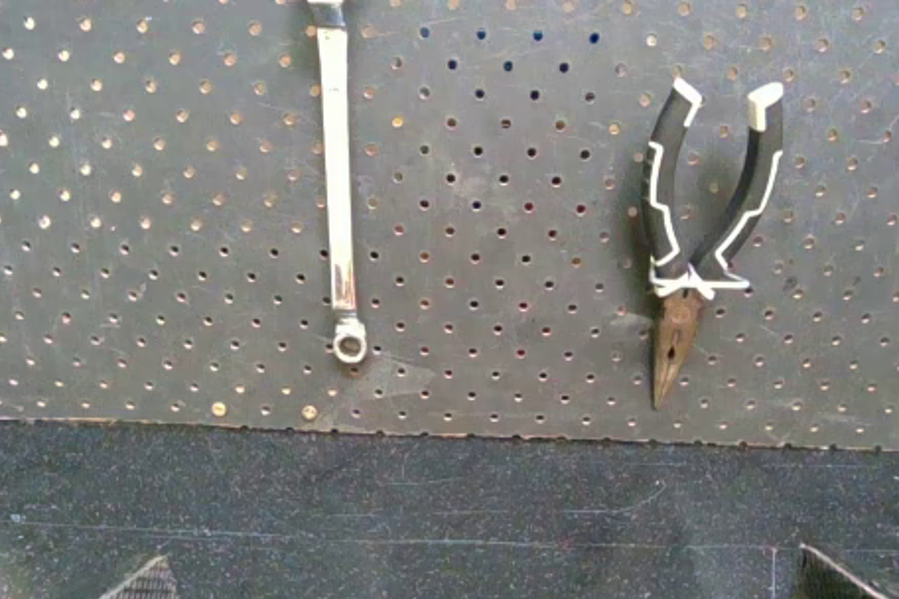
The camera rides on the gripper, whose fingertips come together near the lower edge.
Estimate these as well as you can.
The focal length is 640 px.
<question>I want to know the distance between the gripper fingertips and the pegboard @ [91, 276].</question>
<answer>Close to 0.323 m.</answer>
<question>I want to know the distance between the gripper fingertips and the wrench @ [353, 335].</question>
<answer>Close to 0.260 m.</answer>
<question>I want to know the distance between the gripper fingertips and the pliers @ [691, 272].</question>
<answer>Close to 0.240 m.</answer>
